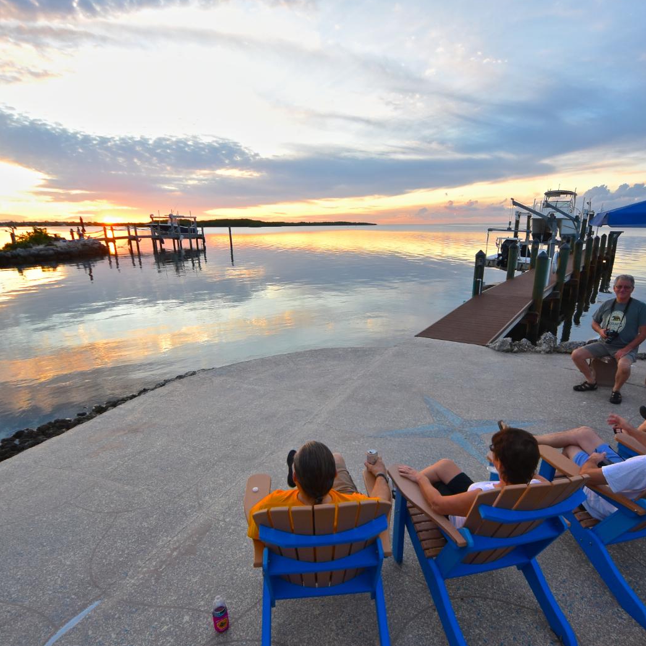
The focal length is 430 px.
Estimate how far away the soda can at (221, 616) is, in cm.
267.2
